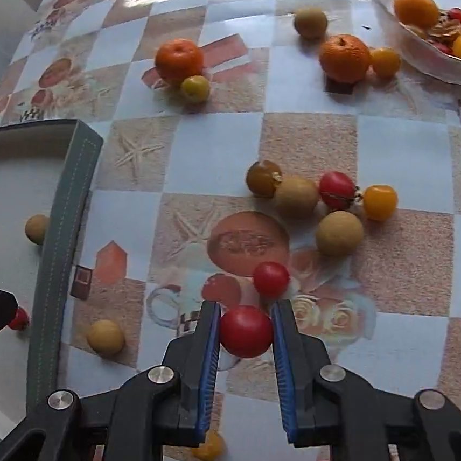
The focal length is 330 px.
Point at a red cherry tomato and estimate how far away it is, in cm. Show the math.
Position in the image: (244, 328)
Endpoints: (246, 305), (246, 358)
Apparent size = 358 − 305 = 53 px
Actual size ≈ 2.0 cm
Depth = focal length × actual size / apparent size = 330 × 2.0 / 53 = 12.5 cm
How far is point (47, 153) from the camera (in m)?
0.272
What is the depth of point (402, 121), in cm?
19.9
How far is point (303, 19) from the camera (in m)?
0.212
